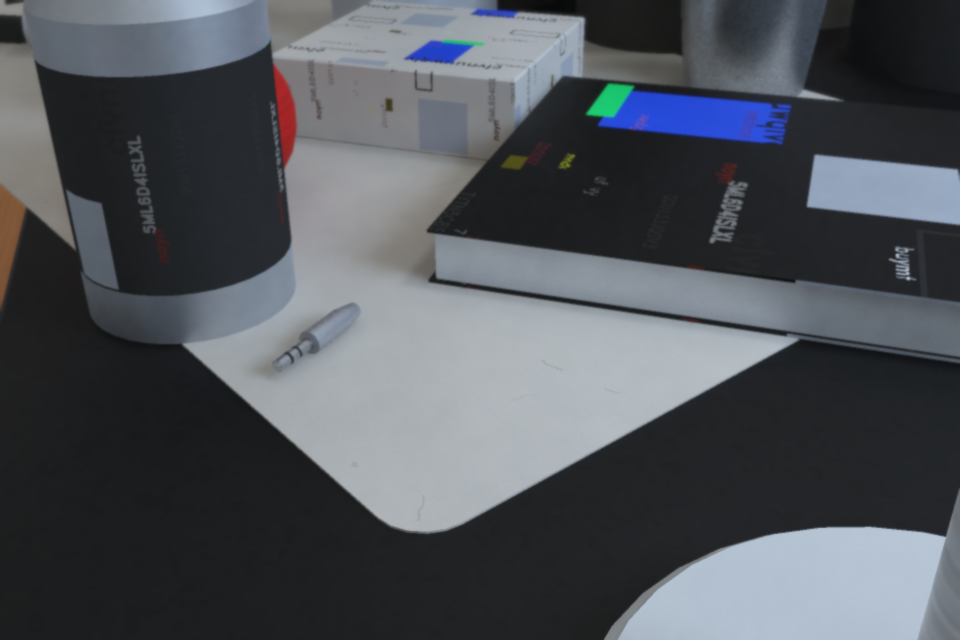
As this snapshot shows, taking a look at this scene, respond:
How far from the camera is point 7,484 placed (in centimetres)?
23.6

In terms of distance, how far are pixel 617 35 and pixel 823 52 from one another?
4.15 inches

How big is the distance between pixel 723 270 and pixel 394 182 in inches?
5.74

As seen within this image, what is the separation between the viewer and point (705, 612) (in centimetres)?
18.2

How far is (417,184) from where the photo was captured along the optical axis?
38.5 centimetres

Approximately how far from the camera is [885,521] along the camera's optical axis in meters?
0.22

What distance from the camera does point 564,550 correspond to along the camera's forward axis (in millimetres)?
216

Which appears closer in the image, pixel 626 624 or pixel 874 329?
pixel 626 624

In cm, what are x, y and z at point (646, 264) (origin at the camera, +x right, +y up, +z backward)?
(4.7, 1.6, -29.4)

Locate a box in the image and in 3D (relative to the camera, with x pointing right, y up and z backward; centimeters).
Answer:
(428,75), at (-1.9, 9.2, -39.6)

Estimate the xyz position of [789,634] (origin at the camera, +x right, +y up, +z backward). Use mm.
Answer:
(52, -53, -178)

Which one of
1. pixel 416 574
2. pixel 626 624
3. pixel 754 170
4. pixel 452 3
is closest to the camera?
pixel 626 624

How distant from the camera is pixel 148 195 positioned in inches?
10.46

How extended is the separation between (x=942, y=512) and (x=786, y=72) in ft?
0.91

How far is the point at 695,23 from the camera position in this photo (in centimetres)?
45.9

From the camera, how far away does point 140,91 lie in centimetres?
25.2

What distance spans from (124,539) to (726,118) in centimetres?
27.0

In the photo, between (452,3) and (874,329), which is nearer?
(874,329)
